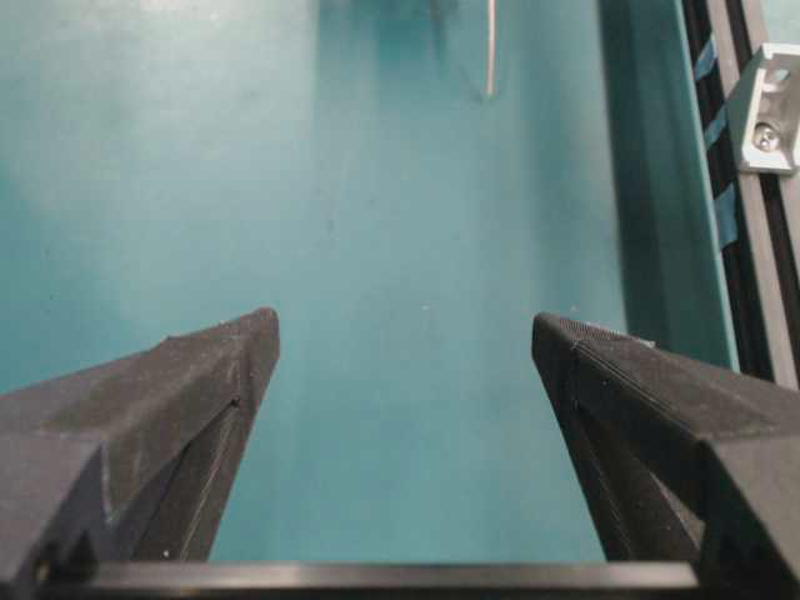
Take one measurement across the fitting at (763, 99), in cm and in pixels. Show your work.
Actual size ≈ 3.8 cm
Endpoints: (763, 44), (763, 173)
Apparent size = 173 - 44 = 129 px
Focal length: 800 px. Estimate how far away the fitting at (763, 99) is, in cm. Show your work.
Distance from the camera = focal length · actual size / apparent size = 800 · 3.8 / 129 = 23.6 cm
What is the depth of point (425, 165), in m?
0.287
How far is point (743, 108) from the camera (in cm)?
24.5
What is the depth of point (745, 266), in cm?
23.7
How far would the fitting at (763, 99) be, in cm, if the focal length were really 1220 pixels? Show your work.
Distance from the camera = focal length · actual size / apparent size = 1220 · 3.8 / 129 = 35.9 cm
